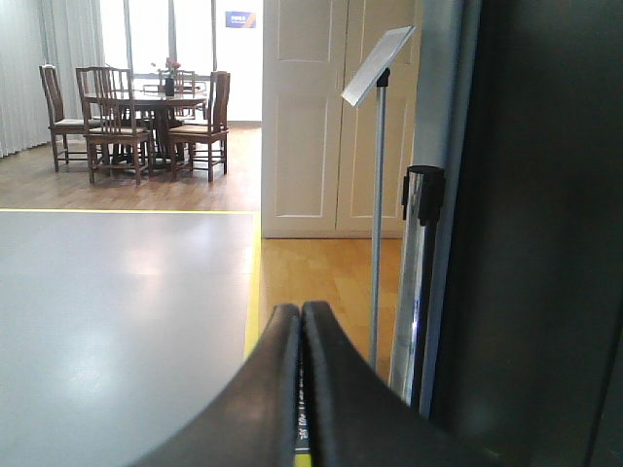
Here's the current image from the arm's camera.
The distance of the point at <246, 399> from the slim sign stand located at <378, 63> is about 109 centimetres.
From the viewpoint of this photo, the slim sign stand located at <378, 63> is 108 centimetres away.
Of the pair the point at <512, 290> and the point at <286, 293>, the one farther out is the point at <286, 293>.
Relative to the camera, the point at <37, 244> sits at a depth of 269 centimetres.
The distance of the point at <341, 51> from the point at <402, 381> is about 193 centimetres.
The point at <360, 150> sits 268 centimetres from the camera.
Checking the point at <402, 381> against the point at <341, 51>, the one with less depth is the point at <402, 381>.
